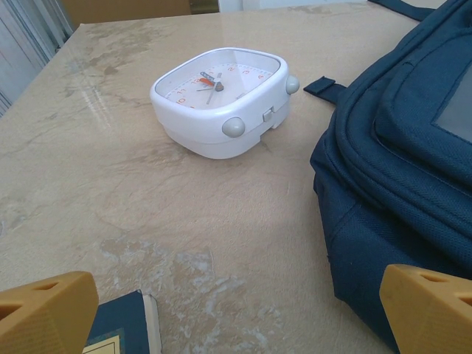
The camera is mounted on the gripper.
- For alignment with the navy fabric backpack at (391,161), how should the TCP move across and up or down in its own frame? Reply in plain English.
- The alignment correction needed for the navy fabric backpack at (391,161) in the tool frame is 69 mm right and 20 mm up.
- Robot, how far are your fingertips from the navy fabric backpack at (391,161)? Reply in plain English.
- The navy fabric backpack at (391,161) is located 90 mm from the end effector's fingertips.
